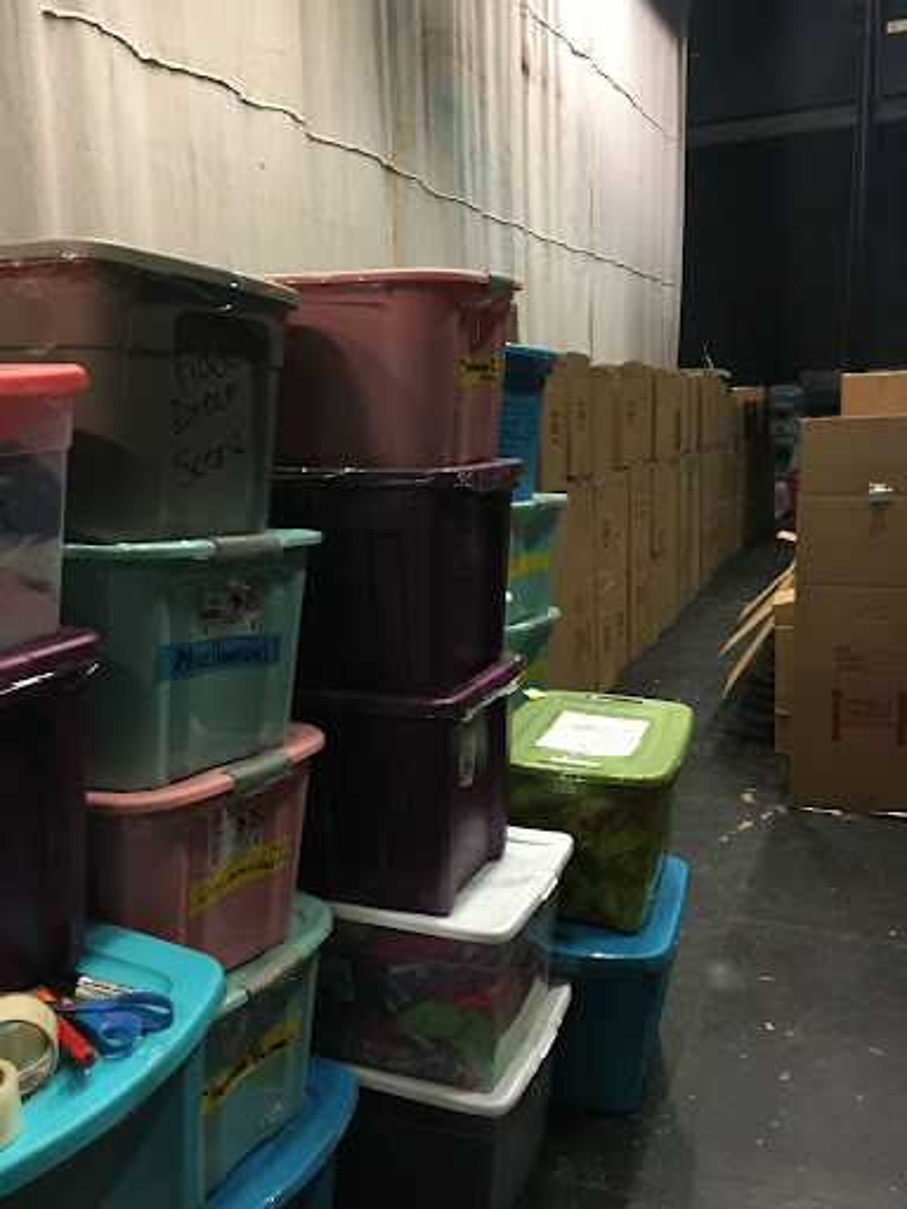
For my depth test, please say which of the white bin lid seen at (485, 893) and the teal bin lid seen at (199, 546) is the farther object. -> The white bin lid
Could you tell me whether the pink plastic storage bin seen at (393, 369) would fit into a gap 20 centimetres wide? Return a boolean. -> False
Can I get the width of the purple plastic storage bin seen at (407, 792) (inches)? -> 18.7 inches
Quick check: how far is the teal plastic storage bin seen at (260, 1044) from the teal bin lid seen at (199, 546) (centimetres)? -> 73.8 centimetres
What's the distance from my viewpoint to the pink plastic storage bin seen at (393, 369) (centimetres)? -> 248.9 centimetres
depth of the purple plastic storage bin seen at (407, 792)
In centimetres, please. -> 253.4 centimetres
